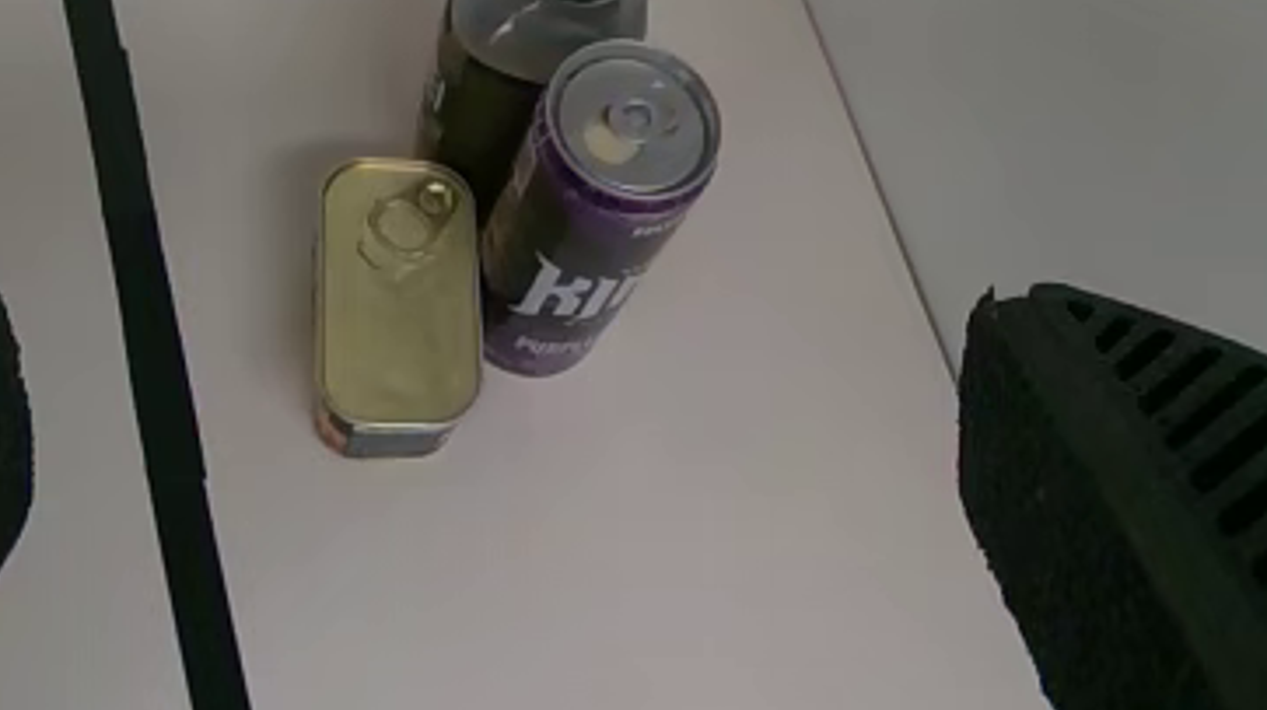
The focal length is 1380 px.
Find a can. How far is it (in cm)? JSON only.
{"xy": [617, 155], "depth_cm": 40.5}
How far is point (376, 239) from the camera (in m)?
0.488
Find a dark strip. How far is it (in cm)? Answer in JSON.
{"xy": [106, 75], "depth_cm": 53.9}
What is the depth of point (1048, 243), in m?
0.517
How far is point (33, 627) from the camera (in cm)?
44.8
